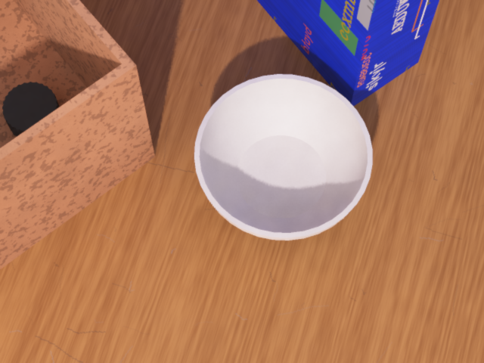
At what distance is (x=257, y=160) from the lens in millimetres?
620

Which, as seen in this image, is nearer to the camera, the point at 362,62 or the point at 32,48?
the point at 362,62

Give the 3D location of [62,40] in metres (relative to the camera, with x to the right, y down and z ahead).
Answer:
(-0.110, -0.086, 0.609)

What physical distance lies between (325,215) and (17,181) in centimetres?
18.4

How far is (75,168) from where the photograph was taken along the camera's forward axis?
56.0 cm

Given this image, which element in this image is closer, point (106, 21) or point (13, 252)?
point (13, 252)

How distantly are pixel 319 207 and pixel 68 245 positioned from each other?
154 millimetres

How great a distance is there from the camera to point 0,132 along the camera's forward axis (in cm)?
62.8

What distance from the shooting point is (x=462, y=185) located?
618mm

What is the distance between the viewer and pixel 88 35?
54.0 centimetres

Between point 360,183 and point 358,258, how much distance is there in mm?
48

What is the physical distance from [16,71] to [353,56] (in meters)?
0.22

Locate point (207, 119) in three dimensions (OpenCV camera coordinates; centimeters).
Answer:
(-2.0, -3.7, 59.1)

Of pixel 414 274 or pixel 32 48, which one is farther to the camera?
pixel 32 48

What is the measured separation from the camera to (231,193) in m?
0.61

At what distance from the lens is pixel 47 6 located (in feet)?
1.91

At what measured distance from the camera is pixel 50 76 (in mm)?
643
